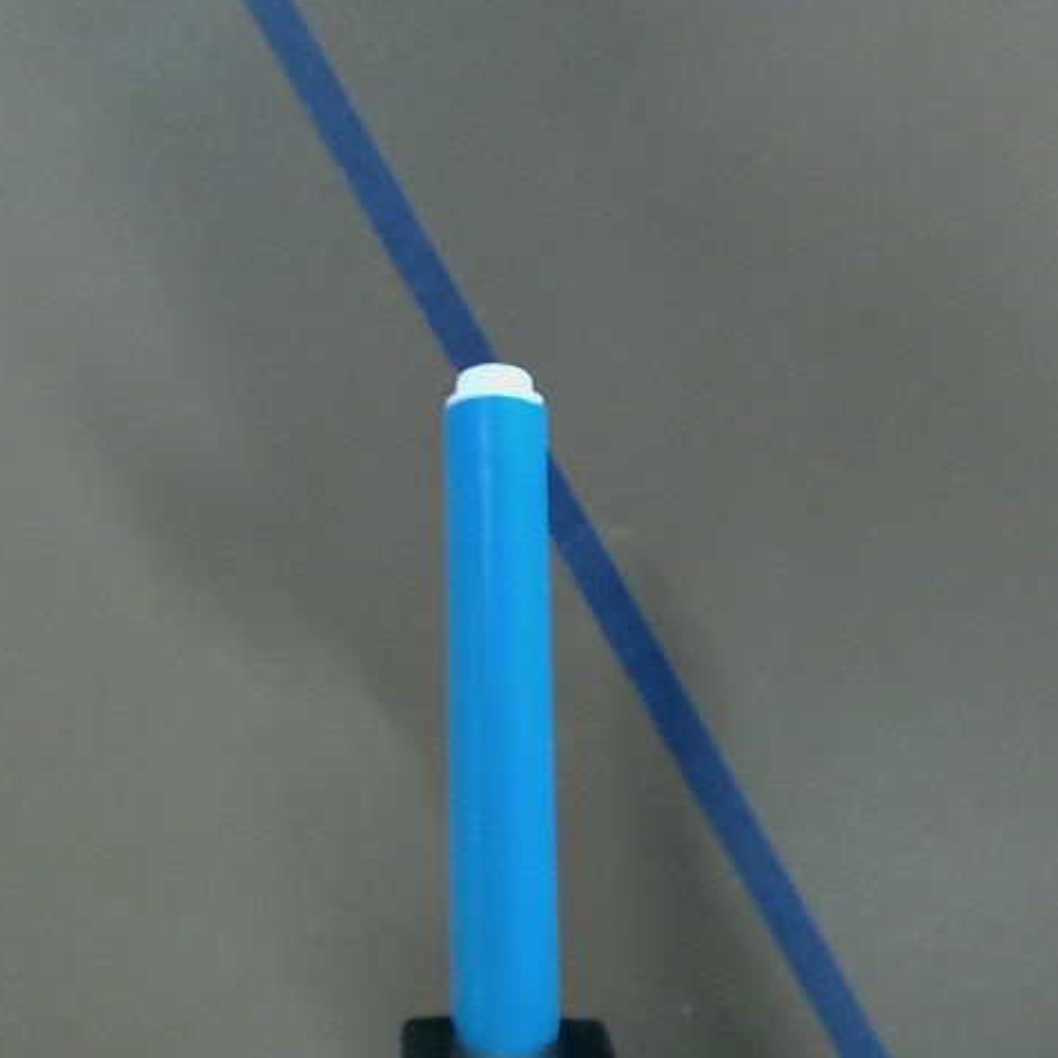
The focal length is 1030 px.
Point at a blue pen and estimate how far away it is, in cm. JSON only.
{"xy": [495, 417], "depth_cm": 15.0}
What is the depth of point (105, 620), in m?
0.26
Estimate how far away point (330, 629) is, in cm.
25.5
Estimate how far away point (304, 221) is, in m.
0.26
